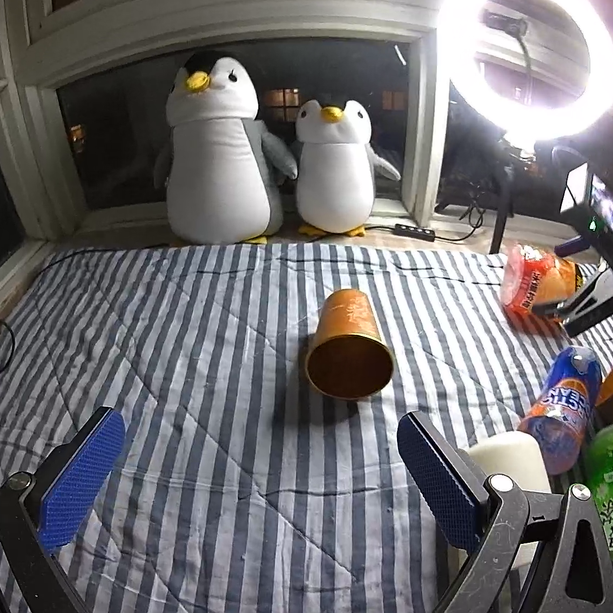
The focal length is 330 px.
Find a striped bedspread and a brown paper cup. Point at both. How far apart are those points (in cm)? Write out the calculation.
Striped bedspread: at (261, 505), depth ~ 22.1 cm
Brown paper cup: at (348, 364), depth ~ 28.5 cm
Gap across the image ~ 12.6 cm
Depth gap = 28.5 - 22.1 = 6.4 cm
Straight-line distance = sqrt(gap across the image**2 + depth gap**2) = sqrt(12.6**2 + 6.4**2) = 14.1 cm
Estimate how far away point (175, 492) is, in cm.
23.1
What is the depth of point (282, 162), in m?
0.445
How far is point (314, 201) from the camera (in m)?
0.472
